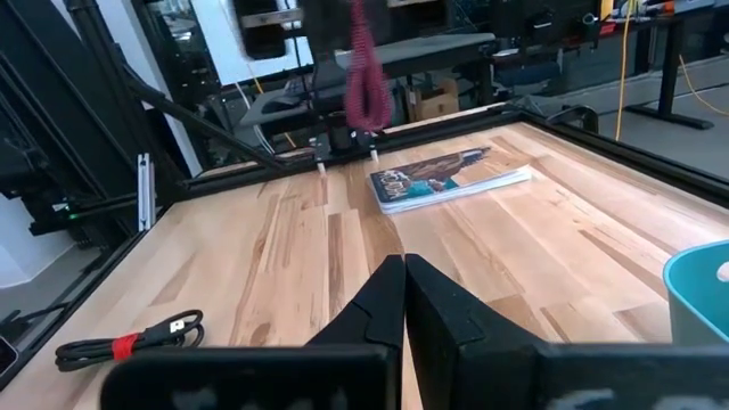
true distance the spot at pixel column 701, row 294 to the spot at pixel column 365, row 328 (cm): 26
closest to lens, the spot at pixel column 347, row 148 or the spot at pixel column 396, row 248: spot at pixel column 396, row 248
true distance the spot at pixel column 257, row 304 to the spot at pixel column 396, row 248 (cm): 16
